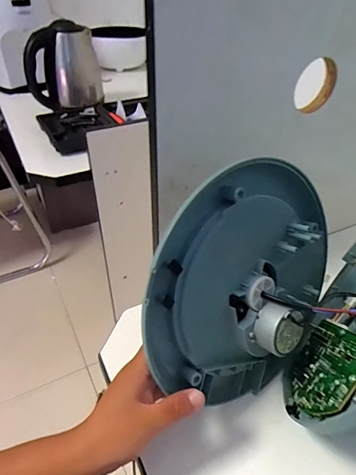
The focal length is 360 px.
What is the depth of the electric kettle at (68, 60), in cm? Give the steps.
Edge pixels: (62, 19), (62, 112)
Actual size ≈ 25.3 cm
Size in pixels = 112 - 19 = 93 px
Depth = focal length × actual size / size in pixels = 360 × 25.3 / 93 = 97.9 cm
